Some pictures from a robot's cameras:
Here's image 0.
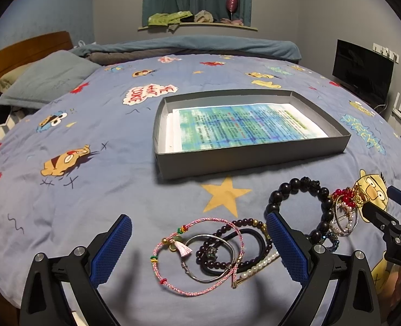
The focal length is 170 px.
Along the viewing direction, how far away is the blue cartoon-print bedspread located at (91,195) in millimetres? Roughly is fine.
~162 mm

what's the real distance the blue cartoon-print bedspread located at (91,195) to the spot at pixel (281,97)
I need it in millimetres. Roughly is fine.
~401 mm

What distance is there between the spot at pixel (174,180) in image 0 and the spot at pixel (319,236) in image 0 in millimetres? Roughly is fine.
~173 mm

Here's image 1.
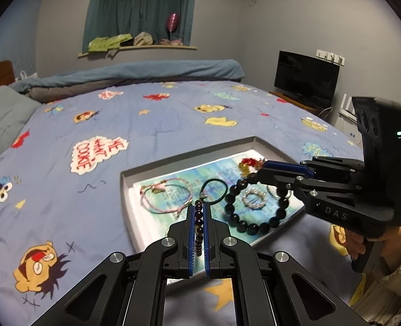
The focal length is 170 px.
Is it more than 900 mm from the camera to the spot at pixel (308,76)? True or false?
true

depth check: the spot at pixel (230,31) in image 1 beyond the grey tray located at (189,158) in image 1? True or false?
true

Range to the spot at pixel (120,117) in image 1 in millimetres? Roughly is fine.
~510 mm

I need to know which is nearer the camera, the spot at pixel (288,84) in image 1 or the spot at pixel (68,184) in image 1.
the spot at pixel (68,184) in image 1

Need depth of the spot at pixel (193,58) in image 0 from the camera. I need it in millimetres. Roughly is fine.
~864 mm

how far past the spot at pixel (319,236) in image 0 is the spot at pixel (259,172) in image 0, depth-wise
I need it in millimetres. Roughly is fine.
~58 mm

